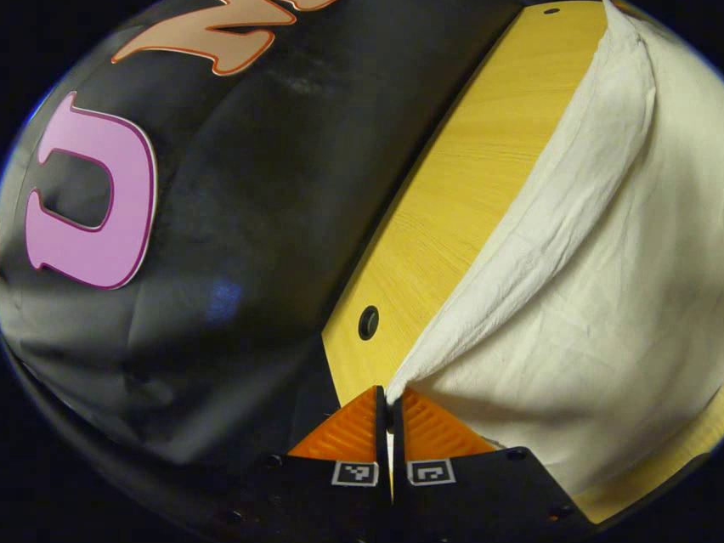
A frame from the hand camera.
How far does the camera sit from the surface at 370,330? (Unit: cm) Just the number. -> 38
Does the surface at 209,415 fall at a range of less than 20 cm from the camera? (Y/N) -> N
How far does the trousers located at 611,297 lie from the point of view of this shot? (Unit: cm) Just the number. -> 11
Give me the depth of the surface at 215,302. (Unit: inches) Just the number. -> 14
